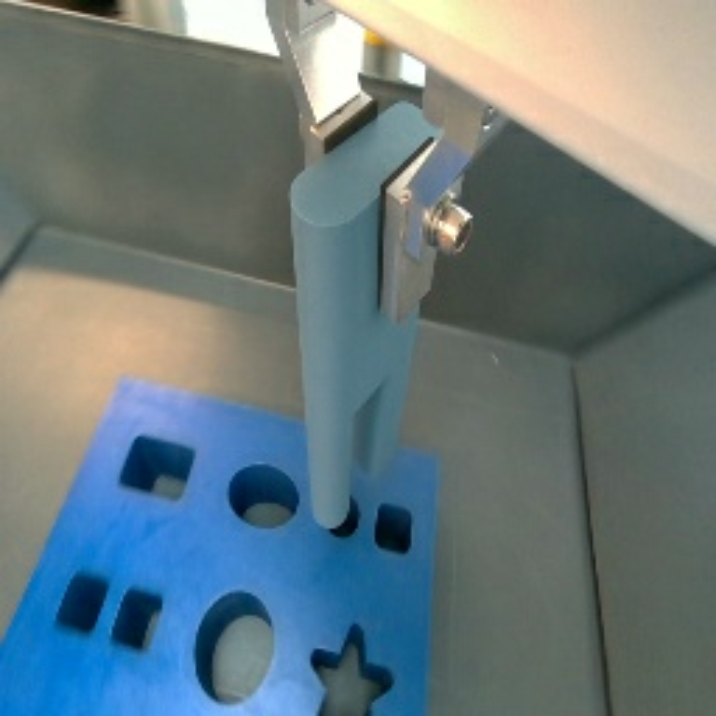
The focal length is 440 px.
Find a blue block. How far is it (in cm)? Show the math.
Pixel: (124, 552)
Edge pixels: (45, 546), (431, 565)
Apparent size = √((431 − 45)² + (565 − 546)²) = 386 px
Actual size ≈ 23.0 cm
Depth = focal length × actual size / apparent size = 440 × 23.0 / 386 = 26.2 cm
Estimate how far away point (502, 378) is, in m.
0.394
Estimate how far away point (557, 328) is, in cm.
39.8
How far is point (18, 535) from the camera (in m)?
0.306
